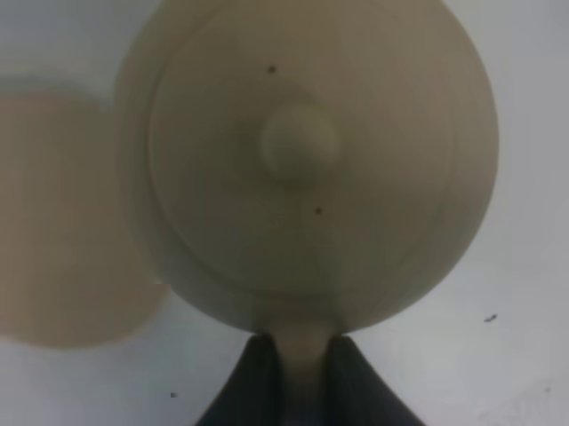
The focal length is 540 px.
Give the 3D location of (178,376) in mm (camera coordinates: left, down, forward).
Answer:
(49, 77, 252)

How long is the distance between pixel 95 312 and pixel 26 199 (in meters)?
0.057

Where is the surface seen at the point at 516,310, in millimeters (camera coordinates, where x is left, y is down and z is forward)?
(-101, 43, 236)

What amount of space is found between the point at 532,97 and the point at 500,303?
0.288 ft

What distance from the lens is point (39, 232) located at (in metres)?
0.231

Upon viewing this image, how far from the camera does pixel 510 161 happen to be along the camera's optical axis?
8.82 inches

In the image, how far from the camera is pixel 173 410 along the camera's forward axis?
10.09 inches

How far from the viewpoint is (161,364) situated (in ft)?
0.824

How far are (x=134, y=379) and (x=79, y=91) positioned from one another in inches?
5.19

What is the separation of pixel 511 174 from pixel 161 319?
0.164 m

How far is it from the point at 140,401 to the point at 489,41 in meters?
0.219

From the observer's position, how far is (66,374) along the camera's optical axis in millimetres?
255

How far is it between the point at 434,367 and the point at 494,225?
6.9 cm

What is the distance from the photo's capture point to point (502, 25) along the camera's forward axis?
0.697 feet

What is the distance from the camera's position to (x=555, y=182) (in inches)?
8.84

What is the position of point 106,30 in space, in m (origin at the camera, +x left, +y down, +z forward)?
(0.071, -0.072, 0.219)

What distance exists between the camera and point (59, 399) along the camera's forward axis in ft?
0.849

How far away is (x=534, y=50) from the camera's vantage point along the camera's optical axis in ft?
0.701
